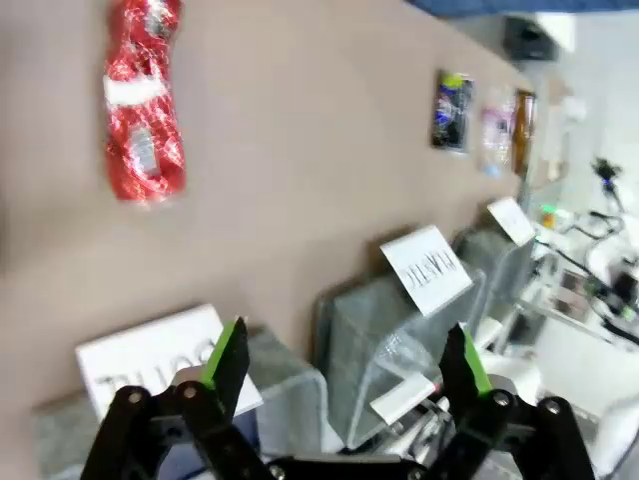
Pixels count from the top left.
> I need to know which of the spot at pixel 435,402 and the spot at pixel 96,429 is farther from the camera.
the spot at pixel 435,402
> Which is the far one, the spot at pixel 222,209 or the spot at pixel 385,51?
the spot at pixel 385,51
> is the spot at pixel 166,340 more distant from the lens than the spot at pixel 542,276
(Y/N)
N
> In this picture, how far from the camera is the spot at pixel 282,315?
0.40 metres
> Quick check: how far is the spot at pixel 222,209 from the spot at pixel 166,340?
0.12 metres
